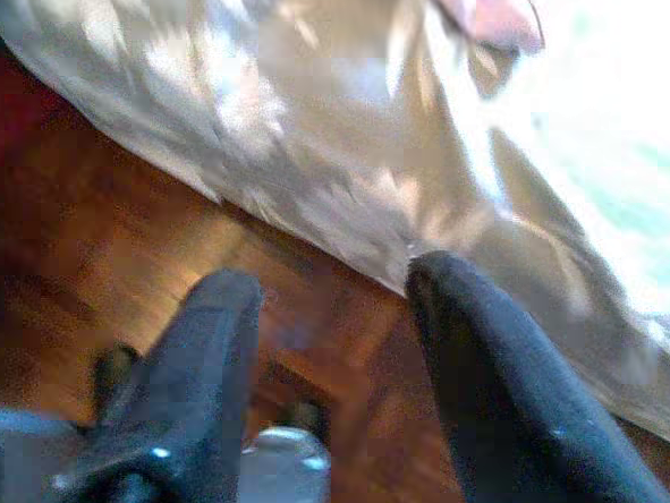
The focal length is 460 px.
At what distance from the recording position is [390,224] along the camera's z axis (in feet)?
1.01

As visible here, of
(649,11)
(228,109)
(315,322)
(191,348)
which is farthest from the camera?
(315,322)

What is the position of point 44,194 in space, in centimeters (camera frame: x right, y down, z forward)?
(-50.5, -9.9, 77.8)

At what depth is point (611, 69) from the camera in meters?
0.22

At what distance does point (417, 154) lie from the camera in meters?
0.24

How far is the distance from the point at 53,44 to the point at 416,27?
0.836 feet

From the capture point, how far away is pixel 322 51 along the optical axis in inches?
9.48

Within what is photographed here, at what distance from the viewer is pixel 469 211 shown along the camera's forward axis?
9.85 inches

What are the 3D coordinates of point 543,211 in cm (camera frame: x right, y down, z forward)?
(10.7, -2.1, 23.6)

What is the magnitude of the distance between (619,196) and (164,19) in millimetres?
269

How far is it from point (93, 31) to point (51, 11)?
0.108ft

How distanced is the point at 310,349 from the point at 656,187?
514mm

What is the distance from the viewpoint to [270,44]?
0.821 feet

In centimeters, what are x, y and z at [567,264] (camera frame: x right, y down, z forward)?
(12.5, 0.7, 24.5)

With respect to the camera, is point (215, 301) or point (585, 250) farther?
point (585, 250)

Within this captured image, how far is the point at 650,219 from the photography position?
0.23m

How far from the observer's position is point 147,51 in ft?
0.91

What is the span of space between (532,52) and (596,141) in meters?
0.05

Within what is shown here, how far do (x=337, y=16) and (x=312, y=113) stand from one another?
0.05 metres

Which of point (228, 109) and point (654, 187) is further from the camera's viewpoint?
point (228, 109)

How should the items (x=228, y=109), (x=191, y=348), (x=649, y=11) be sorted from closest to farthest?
(x=191, y=348), (x=649, y=11), (x=228, y=109)

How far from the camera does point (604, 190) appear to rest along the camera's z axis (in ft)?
0.75

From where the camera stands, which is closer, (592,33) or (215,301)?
(215,301)
